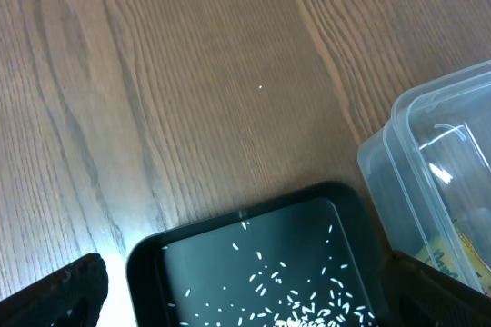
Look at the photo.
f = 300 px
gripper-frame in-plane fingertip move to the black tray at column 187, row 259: Left: 46 millimeters and down: 115 millimeters
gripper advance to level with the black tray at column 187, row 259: 124 millimeters
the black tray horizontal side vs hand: Left
